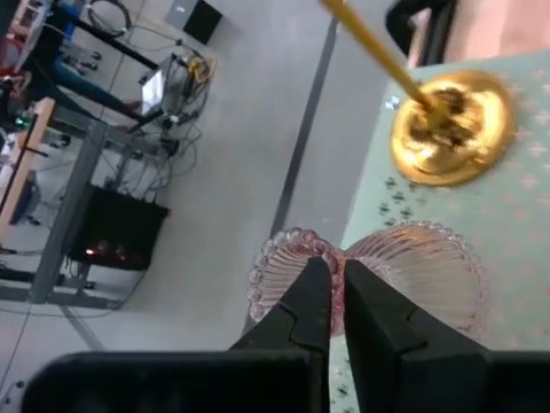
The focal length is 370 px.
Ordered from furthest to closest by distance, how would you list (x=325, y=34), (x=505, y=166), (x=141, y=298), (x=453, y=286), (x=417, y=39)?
(x=141, y=298) → (x=325, y=34) → (x=417, y=39) → (x=505, y=166) → (x=453, y=286)

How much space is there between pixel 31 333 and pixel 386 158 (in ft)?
14.944

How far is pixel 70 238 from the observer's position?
2.441m

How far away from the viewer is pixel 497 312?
0.158m

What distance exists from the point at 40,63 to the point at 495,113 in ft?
10.530

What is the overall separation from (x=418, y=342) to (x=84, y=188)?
8.945ft

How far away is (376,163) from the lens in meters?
0.227

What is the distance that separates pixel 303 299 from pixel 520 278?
0.130 metres

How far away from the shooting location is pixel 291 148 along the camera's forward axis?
1.914m

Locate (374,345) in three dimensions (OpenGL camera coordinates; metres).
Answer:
(0.019, -0.027, -0.069)

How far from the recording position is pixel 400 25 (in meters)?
0.407

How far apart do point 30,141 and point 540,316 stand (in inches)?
110.81

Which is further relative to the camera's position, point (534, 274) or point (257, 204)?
point (257, 204)

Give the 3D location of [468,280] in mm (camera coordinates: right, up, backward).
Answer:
(67, -26, -123)

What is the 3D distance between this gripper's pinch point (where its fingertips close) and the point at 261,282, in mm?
29

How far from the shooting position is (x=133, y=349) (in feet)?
8.206

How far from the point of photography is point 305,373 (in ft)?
0.114

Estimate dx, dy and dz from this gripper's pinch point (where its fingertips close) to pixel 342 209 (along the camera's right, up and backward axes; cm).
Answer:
(27.0, 0.8, -146.4)

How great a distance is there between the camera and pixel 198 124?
106.59 inches

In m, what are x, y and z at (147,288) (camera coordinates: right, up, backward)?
(-0.867, -0.560, -2.592)

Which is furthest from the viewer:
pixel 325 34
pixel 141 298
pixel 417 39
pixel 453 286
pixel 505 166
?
pixel 141 298

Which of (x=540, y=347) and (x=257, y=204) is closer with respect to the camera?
(x=540, y=347)

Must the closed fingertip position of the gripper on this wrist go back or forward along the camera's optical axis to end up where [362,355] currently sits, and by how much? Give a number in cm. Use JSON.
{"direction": "back", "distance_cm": 3.0}

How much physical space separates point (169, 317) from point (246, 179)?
3.219 ft

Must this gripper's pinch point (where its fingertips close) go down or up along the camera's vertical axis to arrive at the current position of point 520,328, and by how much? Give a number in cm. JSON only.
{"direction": "down", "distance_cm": 3.3}

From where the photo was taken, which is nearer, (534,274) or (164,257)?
(534,274)

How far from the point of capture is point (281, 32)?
7.489ft
